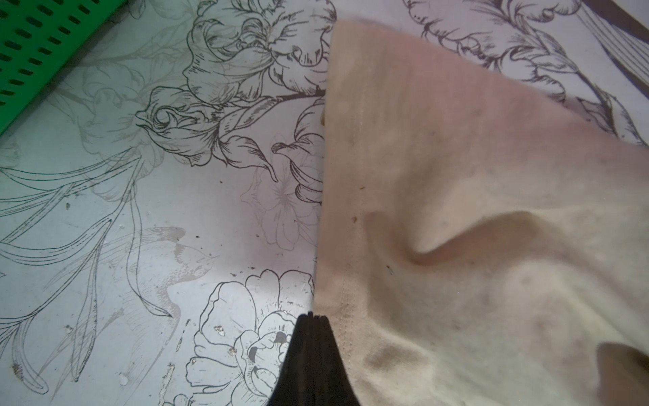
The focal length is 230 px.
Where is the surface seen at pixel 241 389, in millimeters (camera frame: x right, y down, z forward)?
(-44, 107, 136)

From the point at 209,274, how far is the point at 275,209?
0.054 meters

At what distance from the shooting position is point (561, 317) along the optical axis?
9.4cm

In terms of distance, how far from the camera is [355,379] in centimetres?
12.6

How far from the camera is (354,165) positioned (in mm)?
128

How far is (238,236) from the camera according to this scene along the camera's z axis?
0.447 ft

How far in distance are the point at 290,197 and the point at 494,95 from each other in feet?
0.409

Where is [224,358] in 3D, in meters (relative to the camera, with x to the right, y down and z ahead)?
(-0.054, 0.090, 0.137)

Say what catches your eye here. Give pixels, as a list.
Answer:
- beige speckled cloth t-shirt (456, 211)

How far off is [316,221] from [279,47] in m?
0.099

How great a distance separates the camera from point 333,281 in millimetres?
130

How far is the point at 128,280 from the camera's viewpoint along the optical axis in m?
0.139

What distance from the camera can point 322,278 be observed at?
131 millimetres

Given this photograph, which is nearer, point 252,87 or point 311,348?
point 311,348

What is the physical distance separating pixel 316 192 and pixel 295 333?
0.072m

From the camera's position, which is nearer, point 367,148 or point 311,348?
point 311,348

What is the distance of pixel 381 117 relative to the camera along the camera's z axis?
12.5cm
